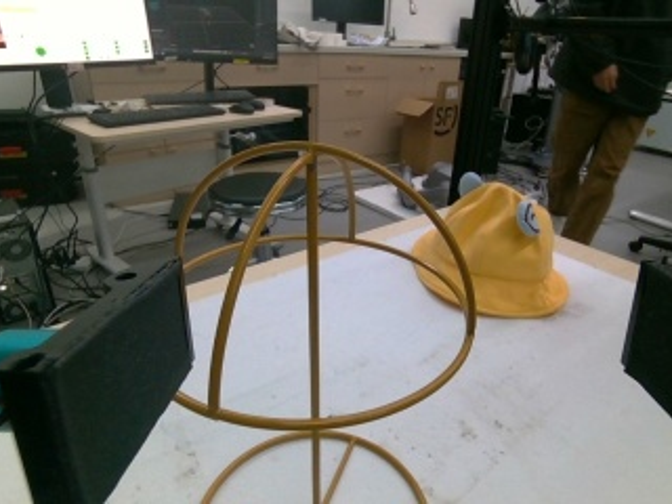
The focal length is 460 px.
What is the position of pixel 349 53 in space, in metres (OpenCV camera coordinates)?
(0.093, -1.287, 2.950)

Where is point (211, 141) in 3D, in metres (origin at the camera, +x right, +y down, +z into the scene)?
(-0.555, -0.494, 2.074)

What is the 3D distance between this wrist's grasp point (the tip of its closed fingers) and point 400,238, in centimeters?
64.2

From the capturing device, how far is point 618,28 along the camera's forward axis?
107.1 cm

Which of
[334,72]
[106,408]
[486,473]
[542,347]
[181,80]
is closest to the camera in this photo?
[106,408]

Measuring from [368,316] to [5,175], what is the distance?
104.15 inches

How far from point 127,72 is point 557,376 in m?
2.463

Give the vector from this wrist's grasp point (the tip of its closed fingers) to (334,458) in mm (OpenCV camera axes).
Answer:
(-16, 155, 246)

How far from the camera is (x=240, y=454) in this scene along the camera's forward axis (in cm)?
36.1

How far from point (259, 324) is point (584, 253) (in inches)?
21.02

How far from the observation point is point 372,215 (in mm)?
2570

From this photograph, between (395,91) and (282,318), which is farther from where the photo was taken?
(395,91)

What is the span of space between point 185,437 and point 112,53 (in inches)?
63.12

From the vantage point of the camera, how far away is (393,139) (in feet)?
11.211

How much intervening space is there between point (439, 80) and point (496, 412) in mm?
3417

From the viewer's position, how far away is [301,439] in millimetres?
375

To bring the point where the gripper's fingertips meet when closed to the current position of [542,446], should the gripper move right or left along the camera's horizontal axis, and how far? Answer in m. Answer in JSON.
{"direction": "right", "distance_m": 0.156}

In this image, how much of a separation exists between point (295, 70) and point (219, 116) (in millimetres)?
1298

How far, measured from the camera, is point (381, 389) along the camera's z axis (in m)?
0.427

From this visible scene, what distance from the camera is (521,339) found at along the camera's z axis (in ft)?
1.642

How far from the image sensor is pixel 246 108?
1723mm

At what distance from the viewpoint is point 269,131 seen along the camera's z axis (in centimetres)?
252.7

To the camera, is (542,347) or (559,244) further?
(559,244)

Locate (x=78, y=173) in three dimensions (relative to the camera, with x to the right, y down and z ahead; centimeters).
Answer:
(-141.8, -43.6, 259.2)

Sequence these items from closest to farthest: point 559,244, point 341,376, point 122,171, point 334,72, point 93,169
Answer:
1. point 341,376
2. point 559,244
3. point 93,169
4. point 122,171
5. point 334,72

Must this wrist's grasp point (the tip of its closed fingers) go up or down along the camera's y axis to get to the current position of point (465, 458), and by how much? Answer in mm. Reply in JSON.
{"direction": "down", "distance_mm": 158}
